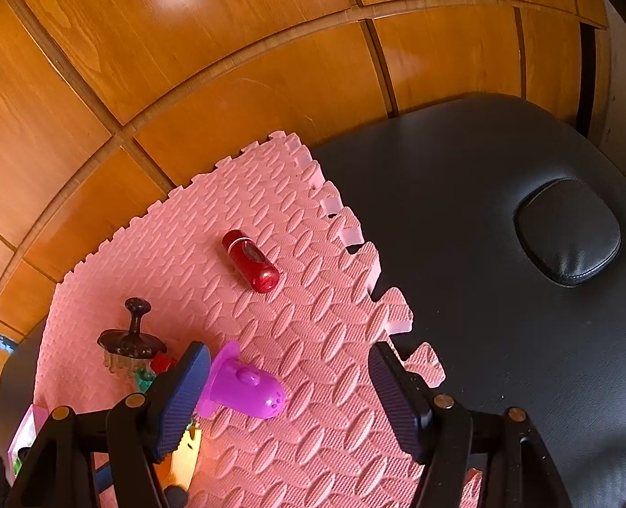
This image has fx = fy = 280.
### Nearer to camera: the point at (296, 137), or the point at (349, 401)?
The point at (349, 401).

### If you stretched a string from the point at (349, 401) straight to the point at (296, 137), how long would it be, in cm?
About 33 cm.

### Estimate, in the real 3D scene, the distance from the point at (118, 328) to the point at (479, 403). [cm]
About 36 cm.

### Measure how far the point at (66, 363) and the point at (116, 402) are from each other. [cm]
About 17 cm.

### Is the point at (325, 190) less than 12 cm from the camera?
No.

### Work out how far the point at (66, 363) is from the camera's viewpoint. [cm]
About 26 cm.

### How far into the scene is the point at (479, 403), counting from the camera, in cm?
About 13 cm.

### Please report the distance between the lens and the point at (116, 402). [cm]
About 20 cm.

